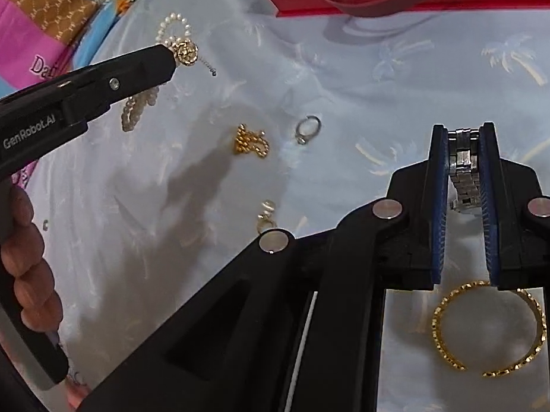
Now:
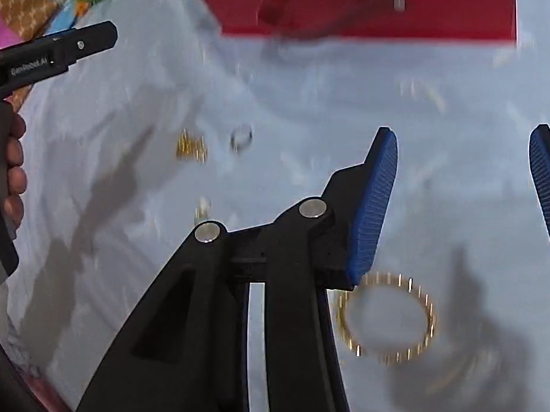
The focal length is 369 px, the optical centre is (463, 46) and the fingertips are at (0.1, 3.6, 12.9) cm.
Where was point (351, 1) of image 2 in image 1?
out of view
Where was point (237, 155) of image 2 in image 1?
[303, 147]
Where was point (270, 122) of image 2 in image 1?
[340, 108]
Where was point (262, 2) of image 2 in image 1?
out of view
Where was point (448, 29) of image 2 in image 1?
out of view
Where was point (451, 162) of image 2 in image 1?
out of view
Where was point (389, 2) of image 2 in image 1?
out of view
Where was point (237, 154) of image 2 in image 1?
[303, 146]
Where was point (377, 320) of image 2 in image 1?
[477, 328]
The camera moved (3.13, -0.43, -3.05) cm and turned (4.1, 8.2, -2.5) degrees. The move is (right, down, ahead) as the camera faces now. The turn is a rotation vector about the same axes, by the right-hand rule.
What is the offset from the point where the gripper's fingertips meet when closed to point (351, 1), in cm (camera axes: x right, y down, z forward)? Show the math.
Same point in image 1: out of view, so can't triangulate
Estimated depth ≈ 30.6 cm
Right of the camera ≈ -9.6 cm
Down from the camera ≈ -3.9 cm
Offset = (right, down, depth) - fingertips = (-9.6, -3.9, 30.6) - (0.1, 3.6, 12.9) = (-9.7, -7.5, 17.7) cm
If I closed now, would that point be between the fingertips? no
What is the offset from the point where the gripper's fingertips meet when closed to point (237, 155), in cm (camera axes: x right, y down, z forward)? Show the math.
Same point in image 1: (303, 147)
Lens distortion: too large to triangulate
Estimated depth ≈ 24.8 cm
Right of the camera ≈ -18.3 cm
Down from the camera ≈ 8.8 cm
Offset = (right, down, depth) - fingertips = (-18.3, 8.8, 24.8) - (0.1, 3.6, 12.9) = (-18.4, 5.2, 11.9) cm
If I closed now, would that point be between the fingertips? no
